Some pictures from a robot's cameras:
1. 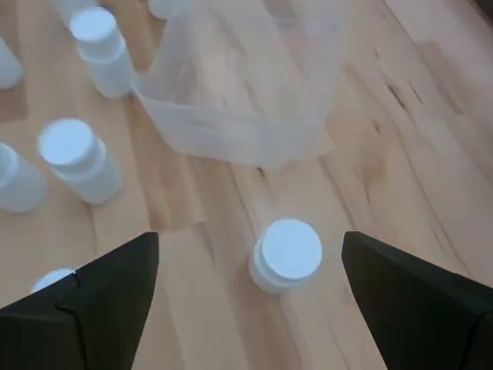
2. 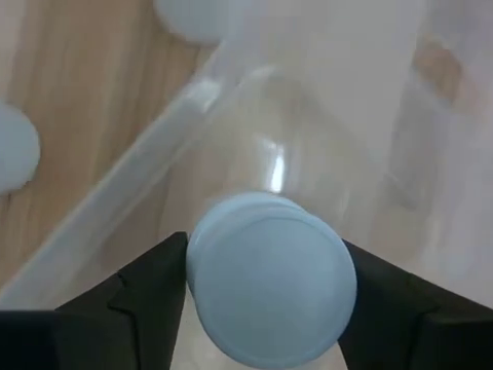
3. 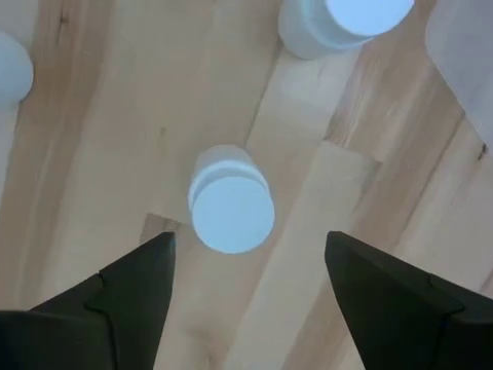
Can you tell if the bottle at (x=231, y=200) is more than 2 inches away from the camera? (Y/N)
Y.
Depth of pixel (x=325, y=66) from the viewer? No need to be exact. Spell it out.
Eight inches.
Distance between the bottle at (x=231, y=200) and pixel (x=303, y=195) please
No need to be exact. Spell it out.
Four inches.
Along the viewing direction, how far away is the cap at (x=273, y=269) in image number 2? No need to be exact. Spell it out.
Three inches.
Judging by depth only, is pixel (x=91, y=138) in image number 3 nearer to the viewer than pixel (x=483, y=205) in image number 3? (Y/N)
Y.
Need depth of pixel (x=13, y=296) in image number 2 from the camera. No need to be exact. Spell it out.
Six inches.
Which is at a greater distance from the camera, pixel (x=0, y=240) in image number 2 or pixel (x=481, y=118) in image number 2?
Pixel (x=481, y=118) in image number 2.
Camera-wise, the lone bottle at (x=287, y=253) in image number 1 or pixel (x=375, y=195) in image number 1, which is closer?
The lone bottle at (x=287, y=253) in image number 1.
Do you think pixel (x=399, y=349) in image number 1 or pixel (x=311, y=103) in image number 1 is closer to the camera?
Pixel (x=399, y=349) in image number 1.
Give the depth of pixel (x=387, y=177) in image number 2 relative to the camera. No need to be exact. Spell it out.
Six inches.
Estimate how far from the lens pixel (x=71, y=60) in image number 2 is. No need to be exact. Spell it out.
Five inches.
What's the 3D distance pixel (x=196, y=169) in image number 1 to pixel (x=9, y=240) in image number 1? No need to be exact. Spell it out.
Six inches.
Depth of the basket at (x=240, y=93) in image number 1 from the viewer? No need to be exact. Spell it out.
Thirteen inches.
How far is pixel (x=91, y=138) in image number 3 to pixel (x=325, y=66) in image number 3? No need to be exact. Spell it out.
Six inches.
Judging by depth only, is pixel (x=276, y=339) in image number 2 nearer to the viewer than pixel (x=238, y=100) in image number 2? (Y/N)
Y.
